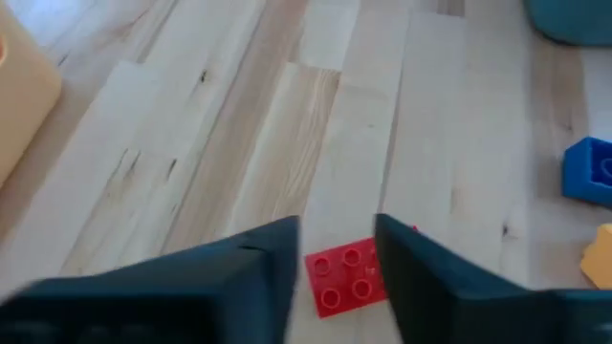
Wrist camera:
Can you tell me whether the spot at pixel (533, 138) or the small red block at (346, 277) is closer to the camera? The small red block at (346, 277)
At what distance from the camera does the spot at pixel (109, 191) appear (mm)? Around 196mm
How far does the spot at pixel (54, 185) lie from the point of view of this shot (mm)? Around 198mm
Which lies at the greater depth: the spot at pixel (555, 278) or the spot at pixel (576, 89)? The spot at pixel (576, 89)
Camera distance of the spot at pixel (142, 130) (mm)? Around 215mm
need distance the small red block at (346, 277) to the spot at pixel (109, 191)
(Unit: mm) Around 158mm
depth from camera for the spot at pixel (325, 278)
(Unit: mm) Around 157mm
